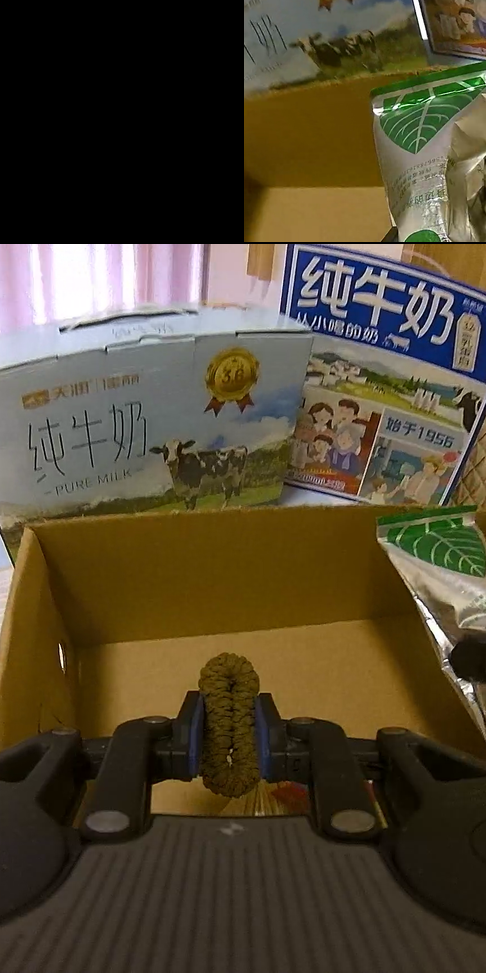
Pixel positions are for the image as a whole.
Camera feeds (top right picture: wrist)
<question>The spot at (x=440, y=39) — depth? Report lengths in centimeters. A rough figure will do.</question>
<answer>42 cm.</answer>
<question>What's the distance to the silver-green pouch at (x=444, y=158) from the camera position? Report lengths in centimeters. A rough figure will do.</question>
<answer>That's 13 cm.</answer>
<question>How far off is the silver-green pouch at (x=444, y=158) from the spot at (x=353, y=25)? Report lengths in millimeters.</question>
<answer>Around 249 mm, point to point.</answer>
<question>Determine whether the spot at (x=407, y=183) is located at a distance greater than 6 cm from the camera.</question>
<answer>yep</answer>
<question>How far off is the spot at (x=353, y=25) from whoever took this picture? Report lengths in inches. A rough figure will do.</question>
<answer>Roughly 14 in from the viewpoint.</answer>
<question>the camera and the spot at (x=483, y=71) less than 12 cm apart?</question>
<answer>nope</answer>
